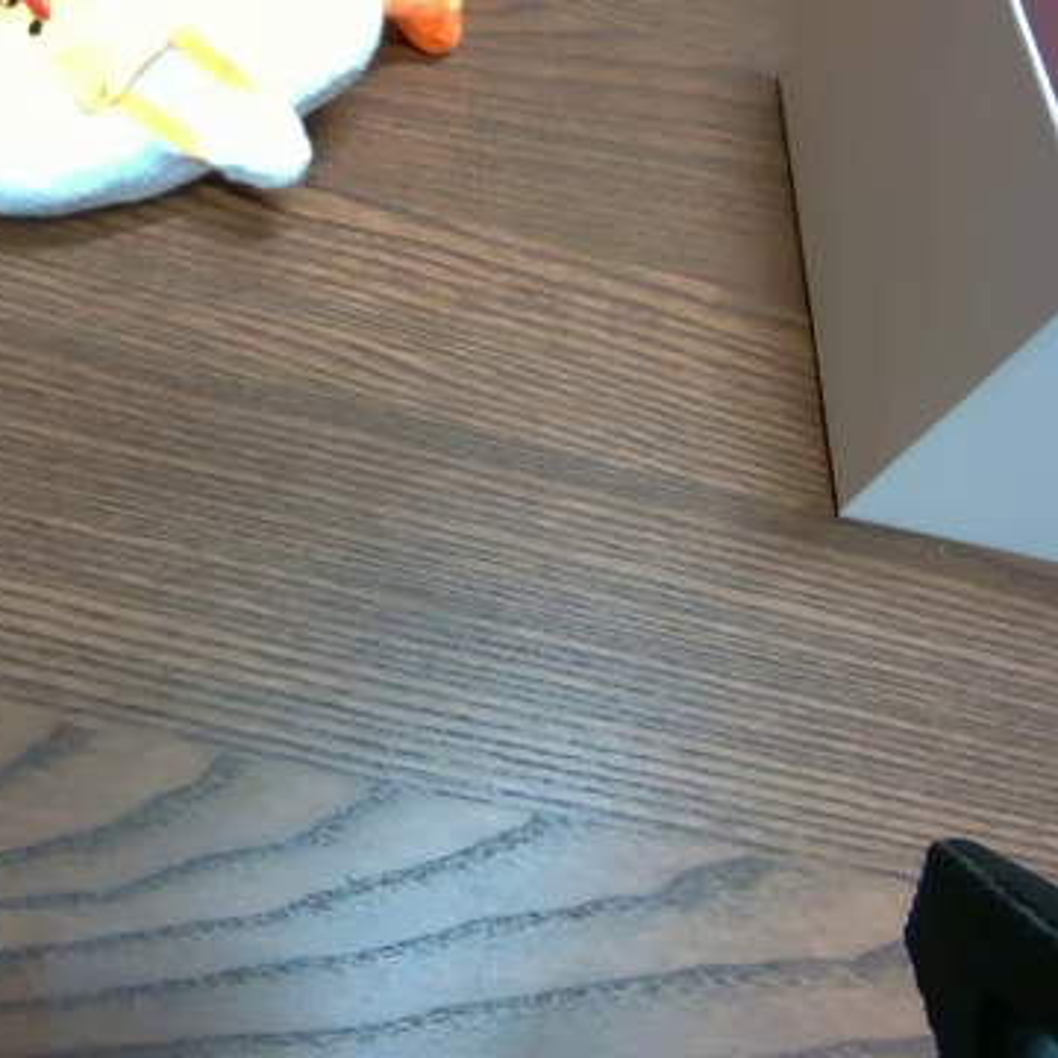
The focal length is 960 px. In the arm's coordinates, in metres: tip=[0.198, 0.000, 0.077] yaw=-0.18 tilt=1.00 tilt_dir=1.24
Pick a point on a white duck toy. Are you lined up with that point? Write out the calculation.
White duck toy: pixel (54, 104)
Spot straight below the gripper: (336, 961)
Gap right in the image ≈ -0.080 m
Gap up in the image ≈ 0.171 m
Image right, in the arm's axes = (cos(yaw), sin(yaw)) = (cos(-0.18), sin(-0.18)) = (0.984, -0.179)
Image up, in the arm's axes = (-sin(yaw), cos(yaw)) = (0.179, 0.984)
Move = gap right × image right + gap up × image up = -0.080 × (0.984, -0.179) + 0.171 × (0.179, 0.984) = (-0.048, 0.183) m
Goal = tip + move = (0.198, 0.000) + (-0.048, 0.183) = (0.150, 0.183) m
Length of the move = √((-0.048)² + 0.183²) = 0.189 m
Lined up (within 0.02 m)? 0.189 ≥ 0.02, so no
